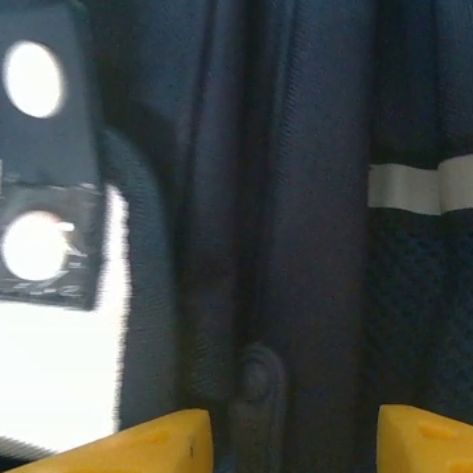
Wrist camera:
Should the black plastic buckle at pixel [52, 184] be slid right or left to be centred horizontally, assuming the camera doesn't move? Right
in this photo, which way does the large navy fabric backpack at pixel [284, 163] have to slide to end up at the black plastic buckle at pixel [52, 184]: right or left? Left
